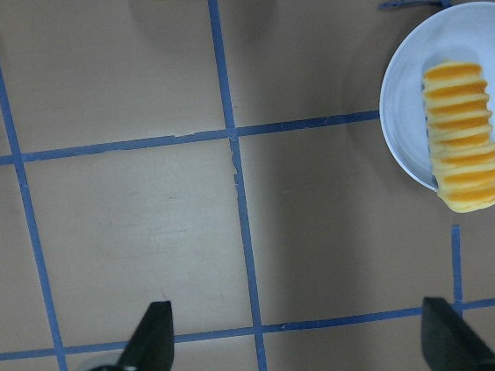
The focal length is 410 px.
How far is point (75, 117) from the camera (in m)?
0.45
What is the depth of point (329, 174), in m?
0.46
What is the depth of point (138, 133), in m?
0.45
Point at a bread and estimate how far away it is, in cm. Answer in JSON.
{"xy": [466, 165], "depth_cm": 40.7}
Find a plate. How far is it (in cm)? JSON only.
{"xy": [493, 35], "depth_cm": 42.5}
